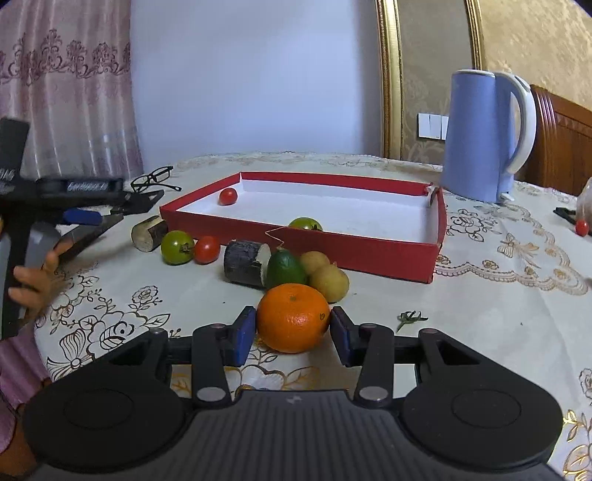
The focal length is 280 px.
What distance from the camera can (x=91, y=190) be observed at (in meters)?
0.17

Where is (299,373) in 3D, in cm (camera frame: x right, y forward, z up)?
(0.4, 14.3, -7.1)

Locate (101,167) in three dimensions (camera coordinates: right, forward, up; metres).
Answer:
(-0.964, 1.112, 0.402)

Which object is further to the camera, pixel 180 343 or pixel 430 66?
pixel 430 66

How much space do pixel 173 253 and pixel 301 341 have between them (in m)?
0.17

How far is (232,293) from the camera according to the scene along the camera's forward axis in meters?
0.21

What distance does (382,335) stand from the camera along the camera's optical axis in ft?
0.28

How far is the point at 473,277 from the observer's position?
207mm

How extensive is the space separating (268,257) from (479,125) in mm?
410

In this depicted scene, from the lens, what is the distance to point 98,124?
102.6cm

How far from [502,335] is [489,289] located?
5.6cm

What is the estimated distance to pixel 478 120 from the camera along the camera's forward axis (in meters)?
0.35

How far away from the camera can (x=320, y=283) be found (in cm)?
18.9

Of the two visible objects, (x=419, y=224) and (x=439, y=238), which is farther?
(x=419, y=224)

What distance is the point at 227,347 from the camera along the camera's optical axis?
3.58 inches

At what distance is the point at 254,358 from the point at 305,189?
310 mm

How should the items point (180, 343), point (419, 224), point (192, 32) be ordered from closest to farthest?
point (180, 343), point (419, 224), point (192, 32)

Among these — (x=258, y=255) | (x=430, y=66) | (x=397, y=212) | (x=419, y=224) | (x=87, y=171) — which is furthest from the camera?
(x=87, y=171)

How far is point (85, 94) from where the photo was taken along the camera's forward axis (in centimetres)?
89.7

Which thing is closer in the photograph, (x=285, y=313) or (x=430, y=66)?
(x=285, y=313)

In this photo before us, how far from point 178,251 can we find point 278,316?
0.16 m

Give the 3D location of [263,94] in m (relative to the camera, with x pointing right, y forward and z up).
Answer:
(-0.122, 1.025, 0.637)

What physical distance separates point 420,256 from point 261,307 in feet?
0.44
